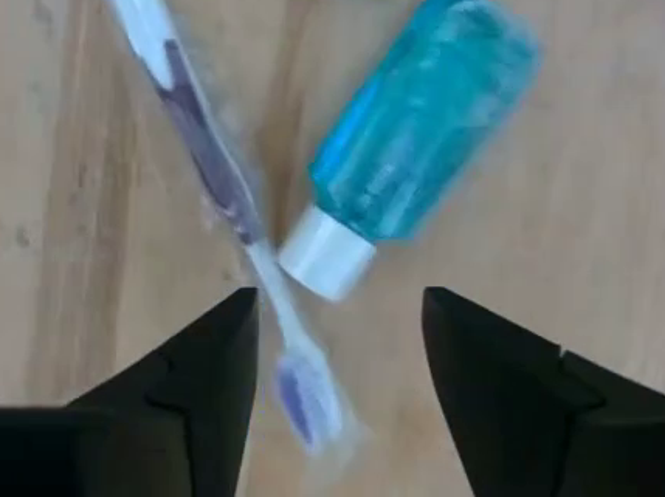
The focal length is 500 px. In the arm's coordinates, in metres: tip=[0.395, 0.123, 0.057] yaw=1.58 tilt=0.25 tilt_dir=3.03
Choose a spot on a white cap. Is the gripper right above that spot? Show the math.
White cap: pixel (326, 254)
Where the gripper would land: (325, 270)
Error right in the image ≈ 0.000 m
Error up in the image ≈ 0.005 m
Image right, in the arm's axes = (cos(yaw), sin(yaw)) = (cos(1.58), sin(1.58)) = (-0.009, 1.000)
Image up, in the arm's axes = (-sin(yaw), cos(yaw)) = (-1.000, -0.009)
Move = error right × image right + error up × image up = 0.000 × (-0.009, 1.000) + 0.005 × (-1.000, -0.009) = (-0.005, 0.000) m
New position = tip + move = (0.395, 0.123) + (-0.005, 0.000) = (0.390, 0.123) m
Distance to move = √((-0.005)² + 0.000²) = 0.005 m
Lined up (within 0.02 m)? 0.005 < 0.02, so yes
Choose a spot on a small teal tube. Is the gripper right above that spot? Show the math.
Small teal tube: pixel (436, 99)
Where the gripper would land: (325, 270)
Error right in the image ≈ 0.029 m
Error up in the image ≈ 0.049 m
Image right, in the arm's axes = (cos(yaw), sin(yaw)) = (cos(1.58), sin(1.58)) = (-0.009, 1.000)
Image up, in the arm's axes = (-sin(yaw), cos(yaw)) = (-1.000, -0.009)
Move = error right × image right + error up × image up = 0.029 × (-0.009, 1.000) + 0.049 × (-1.000, -0.009) = (-0.049, 0.029) m
New position = tip + move = (0.395, 0.123) + (-0.049, 0.029) = (0.346, 0.152) m
Distance to move = √((-0.049)² + 0.029²) = 0.057 m
Lined up (within 0.02 m)? 0.057 ≥ 0.02, so no
